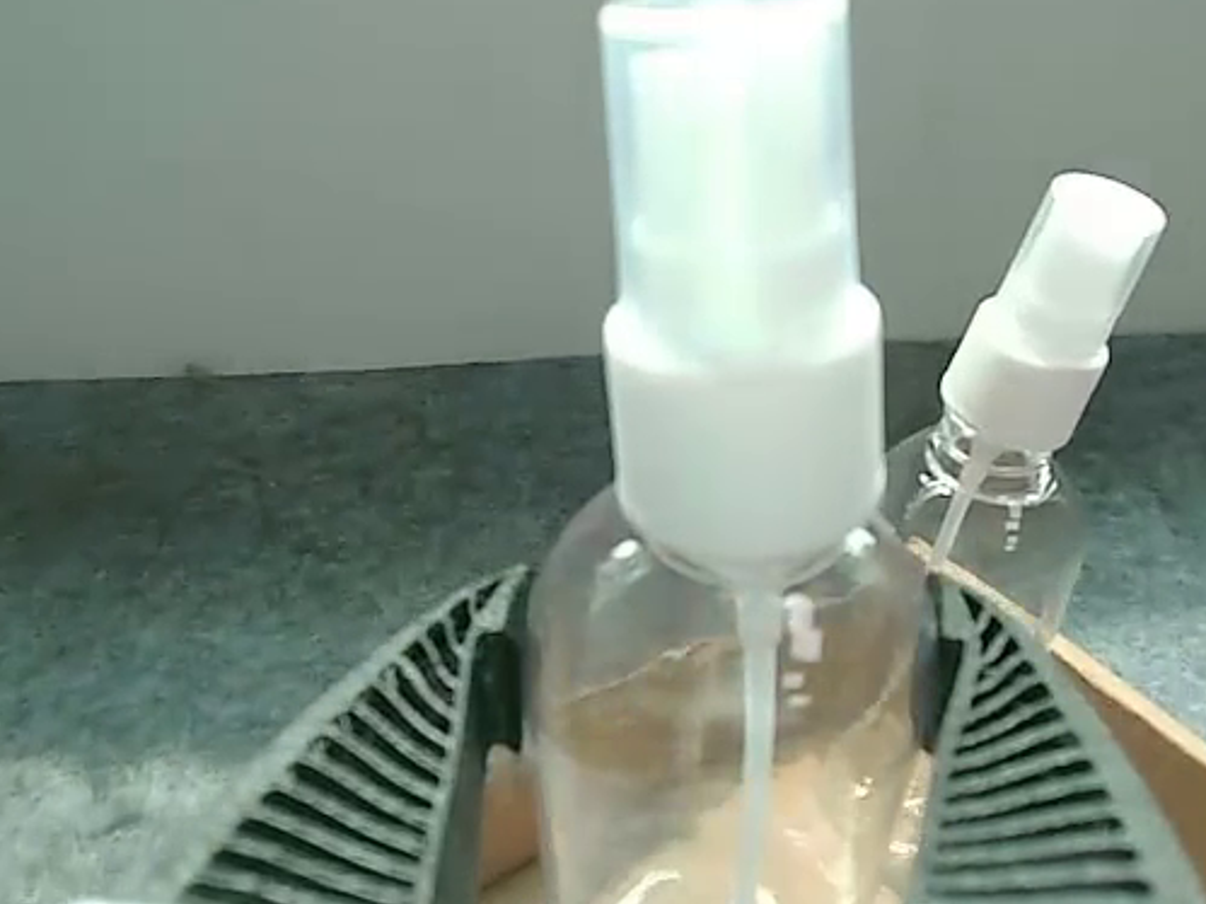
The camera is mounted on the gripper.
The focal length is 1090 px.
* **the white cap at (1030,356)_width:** 2 cm.
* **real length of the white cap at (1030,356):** 5 cm.
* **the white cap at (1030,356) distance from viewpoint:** 17 cm.
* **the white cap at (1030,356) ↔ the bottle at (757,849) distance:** 9 cm.
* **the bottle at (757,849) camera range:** 11 cm.
